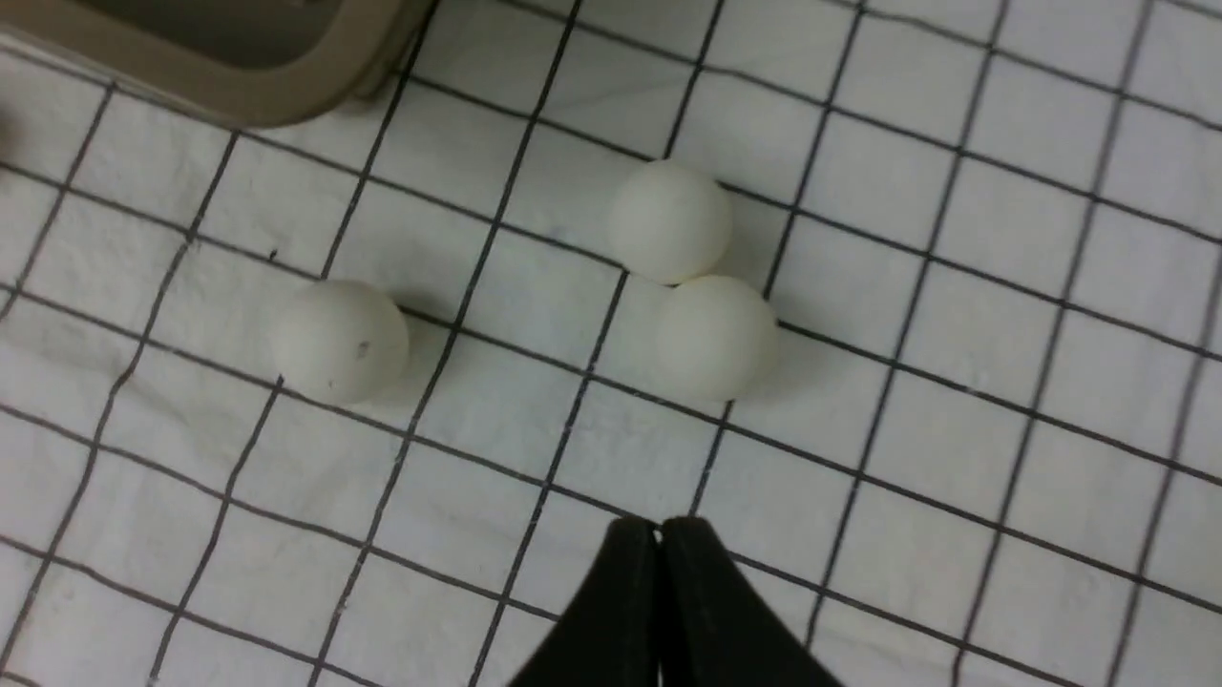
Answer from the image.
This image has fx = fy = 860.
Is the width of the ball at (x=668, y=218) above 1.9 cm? Yes.
